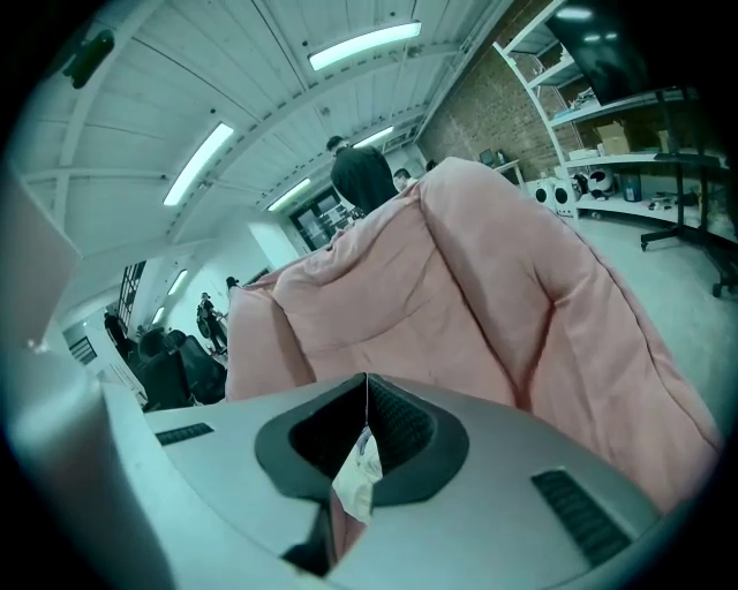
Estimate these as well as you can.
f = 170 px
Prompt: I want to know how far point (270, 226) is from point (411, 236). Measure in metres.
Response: Roughly 4.697 metres

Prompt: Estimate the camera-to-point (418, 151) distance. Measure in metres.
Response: Roughly 4.085 metres

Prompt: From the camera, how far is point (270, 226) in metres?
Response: Roughly 3.930 metres

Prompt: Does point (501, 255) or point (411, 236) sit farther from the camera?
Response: Point (411, 236)

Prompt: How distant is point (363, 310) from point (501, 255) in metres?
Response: Roughly 0.240 metres

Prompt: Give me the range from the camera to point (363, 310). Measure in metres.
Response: Roughly 0.320 metres

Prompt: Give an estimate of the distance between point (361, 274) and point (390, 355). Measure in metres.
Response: Roughly 0.161 metres

